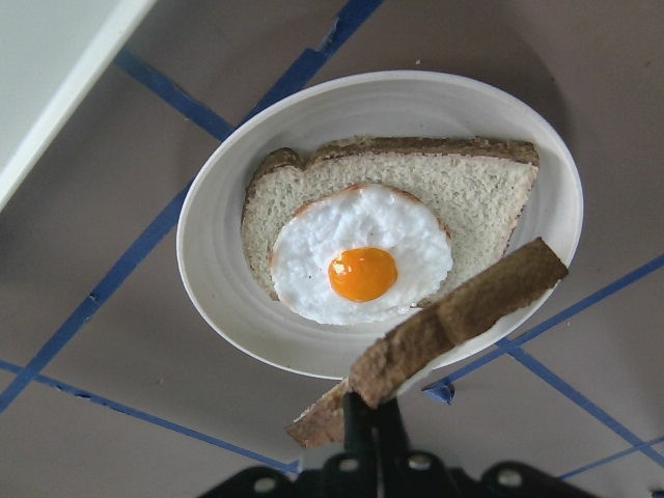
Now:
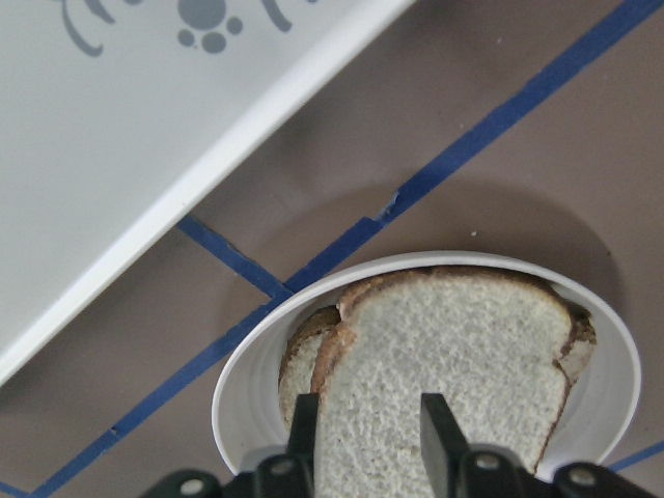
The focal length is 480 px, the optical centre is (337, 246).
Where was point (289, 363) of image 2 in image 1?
[248, 207]
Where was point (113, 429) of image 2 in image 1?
[92, 295]
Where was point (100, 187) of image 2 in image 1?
[36, 25]
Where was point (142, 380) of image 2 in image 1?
[112, 241]
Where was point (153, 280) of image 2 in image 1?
[106, 131]
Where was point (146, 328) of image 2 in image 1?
[108, 184]
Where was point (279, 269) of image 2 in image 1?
[229, 112]
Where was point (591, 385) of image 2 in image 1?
[540, 219]
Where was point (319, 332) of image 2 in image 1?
[272, 170]
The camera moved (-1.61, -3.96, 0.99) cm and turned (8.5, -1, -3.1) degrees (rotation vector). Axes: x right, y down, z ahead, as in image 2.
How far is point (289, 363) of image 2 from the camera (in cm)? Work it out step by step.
In image 1: (248, 207)
Lens distortion: small
With the camera's turn undone = (248, 207) rotated by (-8.5, 1, 3.1) degrees = (257, 274)
Parallax in y = 274 − 363 = -89 px
Pixels from centre = 274 − 246 = 28 px
Depth = (focal length × move down − pixels from centre × move ahead) / parallax = (480 × (-3.96) − 28 × 0.99) / (-89) = (-1900.8 − 27.72) / (-89) = -1928.52 / (-89) = 21.7 cm
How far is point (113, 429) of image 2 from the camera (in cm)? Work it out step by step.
In image 1: (92, 295)
Lens distortion: small
With the camera's turn undone = (92, 295) rotated by (-8.5, 1, 3.1) degrees = (92, 354)
Parallax in y = 354 − 429 = -75 px
Pixels from centre = 354 − 246 = 108 px
Depth = (focal length × move down − pixels from centre × move ahead) / parallax = (480 × (-3.96) − 108 × 0.99) / (-75) = (-1900.8 − 106.92) / (-75) = -2007.72 / (-75) = 26.8 cm
